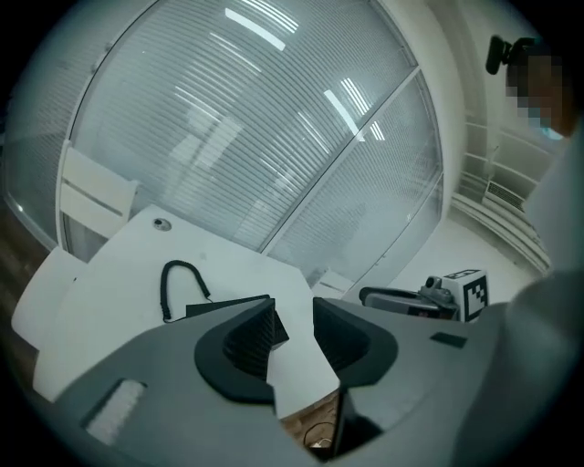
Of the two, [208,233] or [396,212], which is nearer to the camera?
[208,233]

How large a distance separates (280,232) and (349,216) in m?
0.419

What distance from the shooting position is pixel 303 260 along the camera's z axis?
829mm

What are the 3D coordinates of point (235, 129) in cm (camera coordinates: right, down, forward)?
(-19.5, -35.4, 38.8)

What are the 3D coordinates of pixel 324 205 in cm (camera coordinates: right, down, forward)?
(15.9, -13.8, 67.7)

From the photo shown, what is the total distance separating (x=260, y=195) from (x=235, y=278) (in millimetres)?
335

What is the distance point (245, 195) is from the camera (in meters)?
0.527

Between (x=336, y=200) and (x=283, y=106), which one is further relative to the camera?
(x=336, y=200)

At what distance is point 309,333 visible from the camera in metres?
0.417

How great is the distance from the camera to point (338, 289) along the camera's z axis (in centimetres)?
102.1

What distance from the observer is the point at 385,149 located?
61.2 centimetres

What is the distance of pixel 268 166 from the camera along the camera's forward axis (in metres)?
0.499

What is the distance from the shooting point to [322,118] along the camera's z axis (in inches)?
17.99

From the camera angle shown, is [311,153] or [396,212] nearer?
[311,153]

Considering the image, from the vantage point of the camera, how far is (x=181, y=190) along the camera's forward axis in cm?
41.5

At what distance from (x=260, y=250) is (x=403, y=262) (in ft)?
6.224

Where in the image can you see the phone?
(203,310)

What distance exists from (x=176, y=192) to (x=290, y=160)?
458 millimetres
